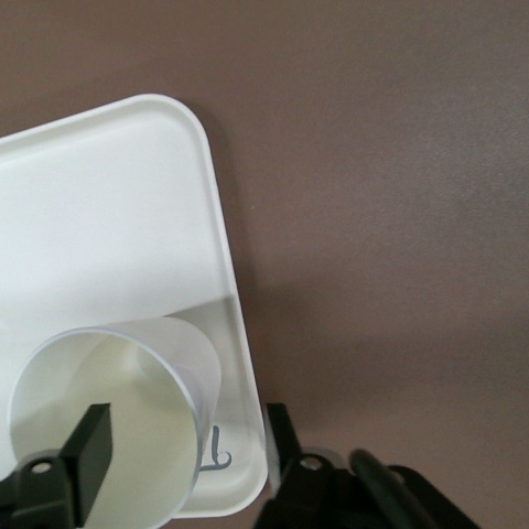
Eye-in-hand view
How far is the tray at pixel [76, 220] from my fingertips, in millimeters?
Around 131 millimeters.
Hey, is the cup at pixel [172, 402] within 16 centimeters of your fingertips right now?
Yes.
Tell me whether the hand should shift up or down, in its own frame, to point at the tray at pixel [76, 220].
Up.
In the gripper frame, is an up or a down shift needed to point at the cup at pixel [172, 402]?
Down.
